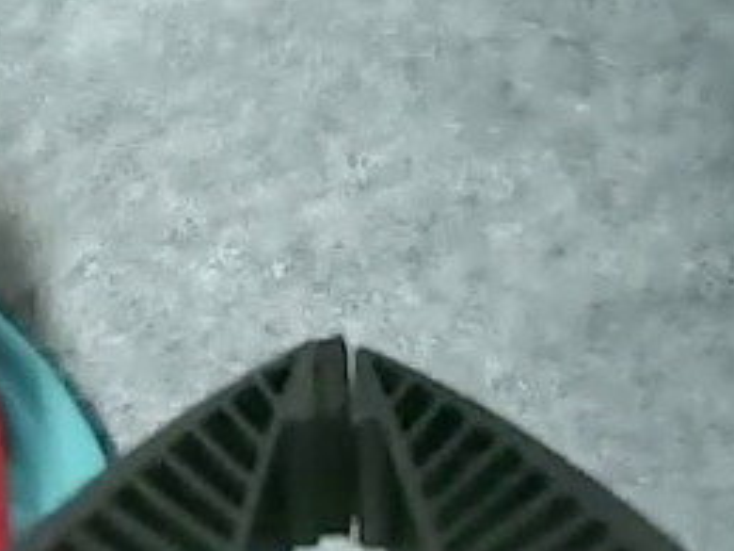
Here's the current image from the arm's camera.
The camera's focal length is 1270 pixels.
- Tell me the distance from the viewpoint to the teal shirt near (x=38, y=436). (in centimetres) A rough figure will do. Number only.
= 28
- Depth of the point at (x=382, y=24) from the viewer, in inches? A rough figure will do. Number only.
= 11
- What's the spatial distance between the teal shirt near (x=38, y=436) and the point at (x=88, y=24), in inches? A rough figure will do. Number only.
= 4
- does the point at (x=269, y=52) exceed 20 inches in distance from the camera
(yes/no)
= No
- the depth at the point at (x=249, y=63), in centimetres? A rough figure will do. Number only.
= 27
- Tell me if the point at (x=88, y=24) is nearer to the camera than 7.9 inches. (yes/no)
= No
